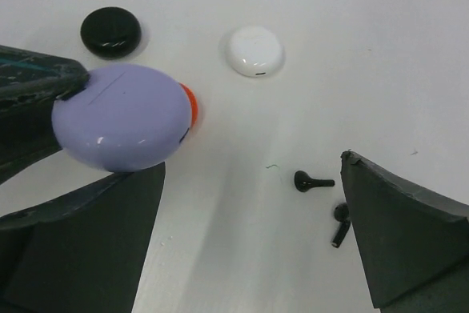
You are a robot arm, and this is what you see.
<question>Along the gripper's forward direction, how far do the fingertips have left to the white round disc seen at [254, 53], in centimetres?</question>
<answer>13.1</answer>
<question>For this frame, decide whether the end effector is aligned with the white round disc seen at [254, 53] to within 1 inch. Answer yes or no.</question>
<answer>no</answer>
